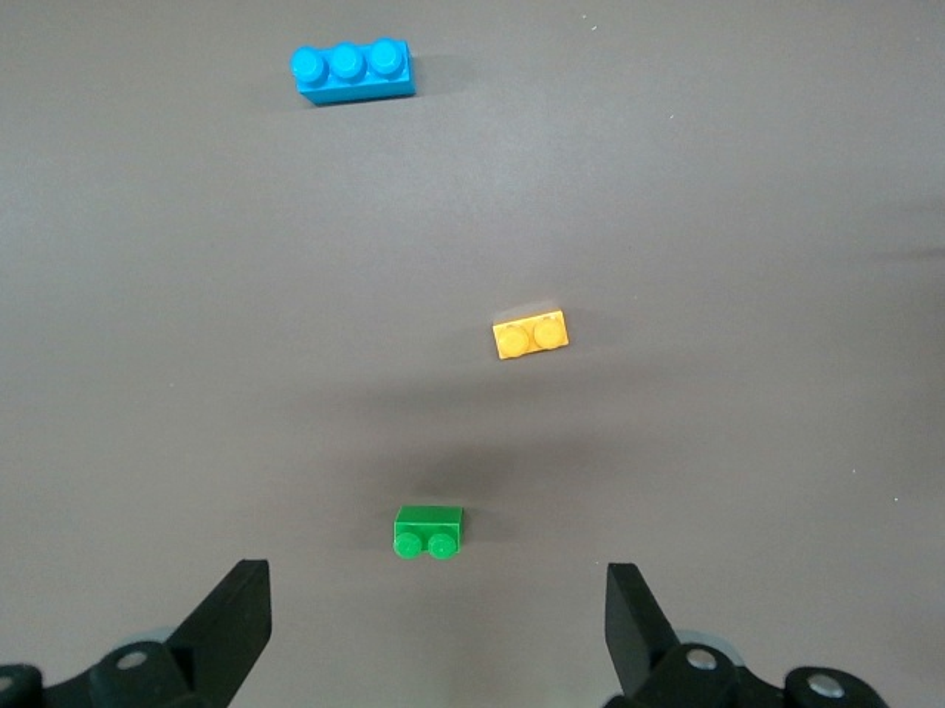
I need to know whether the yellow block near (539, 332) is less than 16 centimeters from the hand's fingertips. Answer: Nope
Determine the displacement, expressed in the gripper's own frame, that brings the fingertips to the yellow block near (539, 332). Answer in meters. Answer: Right: 0.063 meters, up: 0.057 meters, forward: 0.334 meters
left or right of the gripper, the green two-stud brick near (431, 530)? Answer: Left
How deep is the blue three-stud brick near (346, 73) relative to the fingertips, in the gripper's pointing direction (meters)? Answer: Roughly 0.316 meters
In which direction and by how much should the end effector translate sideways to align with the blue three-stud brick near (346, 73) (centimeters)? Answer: Left: 9.5 centimeters
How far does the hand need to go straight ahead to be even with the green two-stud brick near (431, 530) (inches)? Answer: Roughly 14.2 inches
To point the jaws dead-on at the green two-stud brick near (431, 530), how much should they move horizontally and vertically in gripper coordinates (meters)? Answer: Left: 0.033 meters, down: 0.129 meters
